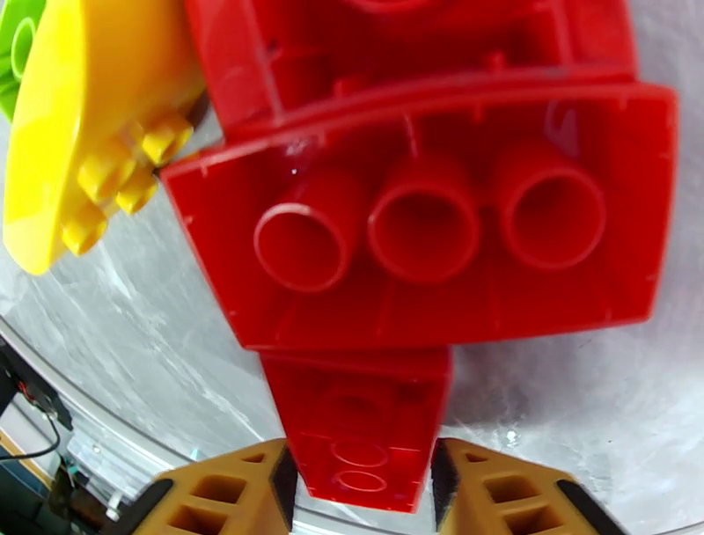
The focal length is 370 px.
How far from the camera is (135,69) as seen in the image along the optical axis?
0.115ft

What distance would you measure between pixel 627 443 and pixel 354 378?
0.11 metres

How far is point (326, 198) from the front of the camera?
0.04m

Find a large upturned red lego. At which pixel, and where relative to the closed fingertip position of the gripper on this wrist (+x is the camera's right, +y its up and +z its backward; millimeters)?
(422,229), offset (5, 54, 43)

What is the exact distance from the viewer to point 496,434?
9.6 centimetres

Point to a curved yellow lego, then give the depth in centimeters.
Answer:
(79,132), 3.3 centimeters

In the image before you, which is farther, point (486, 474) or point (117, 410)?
point (117, 410)

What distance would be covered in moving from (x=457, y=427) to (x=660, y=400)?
0.07 meters

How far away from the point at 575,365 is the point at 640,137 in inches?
2.48

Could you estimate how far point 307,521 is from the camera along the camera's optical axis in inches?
7.68

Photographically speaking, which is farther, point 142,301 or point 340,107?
point 142,301

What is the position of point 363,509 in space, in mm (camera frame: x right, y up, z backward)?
(1, -115, -150)

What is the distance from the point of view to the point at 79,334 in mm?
122

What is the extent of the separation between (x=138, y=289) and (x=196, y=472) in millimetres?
56

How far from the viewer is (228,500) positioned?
6.7cm

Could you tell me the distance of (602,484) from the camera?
0.11 meters

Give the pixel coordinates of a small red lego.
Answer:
(356, 422)

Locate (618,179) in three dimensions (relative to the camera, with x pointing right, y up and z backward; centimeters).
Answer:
(3.3, 1.2, -3.8)

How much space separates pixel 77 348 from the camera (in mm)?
131

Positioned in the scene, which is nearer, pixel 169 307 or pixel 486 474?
pixel 486 474
